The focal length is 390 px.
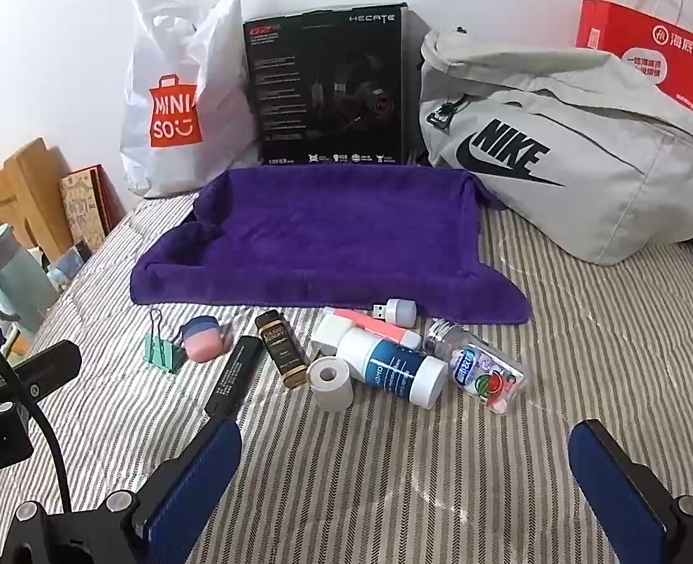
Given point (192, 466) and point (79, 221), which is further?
point (79, 221)

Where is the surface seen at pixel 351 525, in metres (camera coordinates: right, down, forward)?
(-0.002, 0.147, 0.202)

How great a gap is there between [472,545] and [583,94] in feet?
1.339

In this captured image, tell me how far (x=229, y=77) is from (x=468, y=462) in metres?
0.511

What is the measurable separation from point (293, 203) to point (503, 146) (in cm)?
25.8

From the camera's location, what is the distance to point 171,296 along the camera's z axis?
1.225 ft

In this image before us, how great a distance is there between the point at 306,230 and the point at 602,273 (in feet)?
1.069

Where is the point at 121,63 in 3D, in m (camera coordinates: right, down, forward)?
(-0.459, -0.430, 0.576)

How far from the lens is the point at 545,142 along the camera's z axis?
1.082 feet

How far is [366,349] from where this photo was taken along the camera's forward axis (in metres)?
0.263

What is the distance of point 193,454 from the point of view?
0.084 m

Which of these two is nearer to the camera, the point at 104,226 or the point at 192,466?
the point at 192,466

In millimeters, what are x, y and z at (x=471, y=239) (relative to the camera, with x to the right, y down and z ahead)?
(113, -40, 340)

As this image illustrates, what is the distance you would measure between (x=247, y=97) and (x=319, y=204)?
0.203m

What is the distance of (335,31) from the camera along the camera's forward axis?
41.0 cm

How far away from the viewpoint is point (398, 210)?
0.438 meters

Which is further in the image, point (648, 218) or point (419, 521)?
point (648, 218)

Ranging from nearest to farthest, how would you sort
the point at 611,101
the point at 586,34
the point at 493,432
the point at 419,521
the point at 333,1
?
the point at 419,521 < the point at 493,432 < the point at 611,101 < the point at 586,34 < the point at 333,1

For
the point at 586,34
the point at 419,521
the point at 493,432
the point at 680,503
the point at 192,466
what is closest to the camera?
the point at 680,503

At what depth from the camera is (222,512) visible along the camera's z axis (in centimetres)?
21.4

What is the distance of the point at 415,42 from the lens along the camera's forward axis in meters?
0.439

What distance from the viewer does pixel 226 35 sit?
41.6cm

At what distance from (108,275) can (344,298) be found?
336mm
